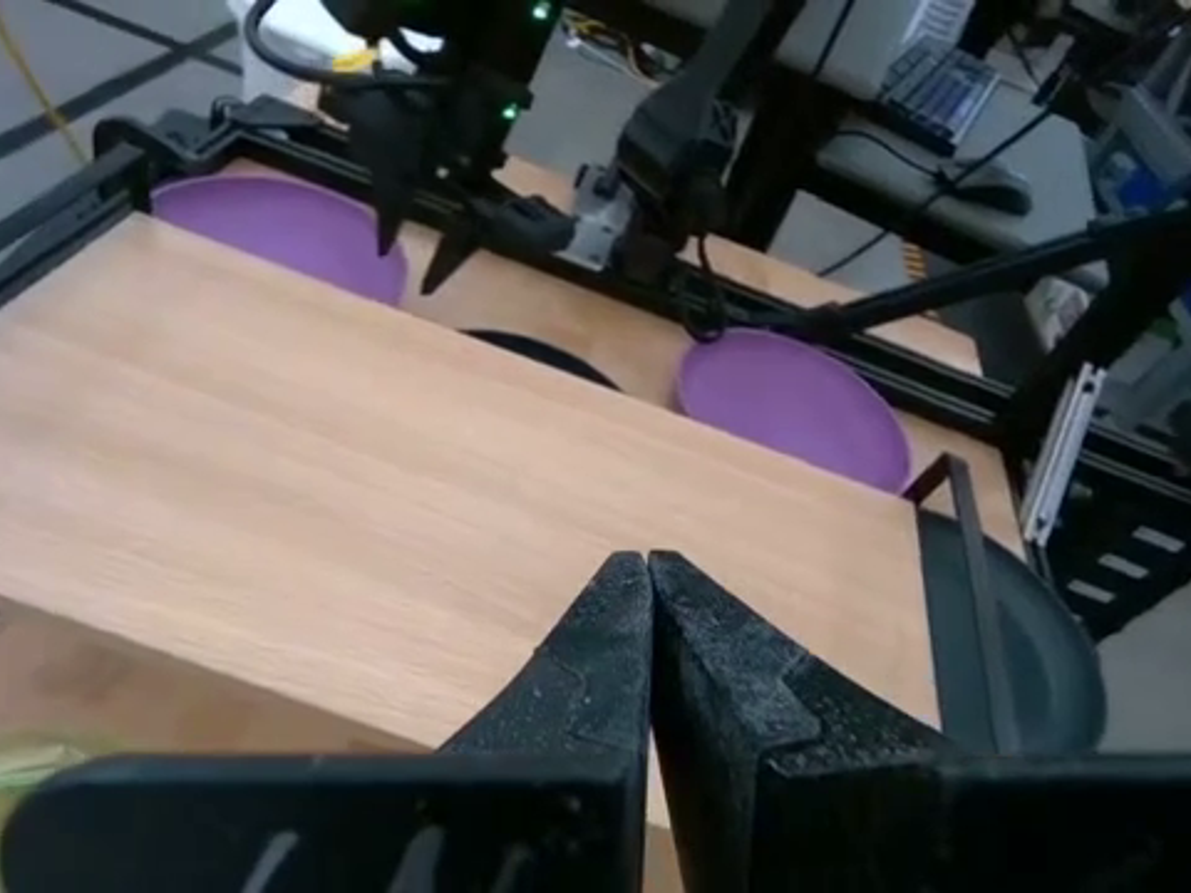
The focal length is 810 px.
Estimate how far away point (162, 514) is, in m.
0.275
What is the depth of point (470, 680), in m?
0.266
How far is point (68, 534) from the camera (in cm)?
26.0
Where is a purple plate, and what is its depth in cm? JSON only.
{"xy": [765, 388], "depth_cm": 65.5}
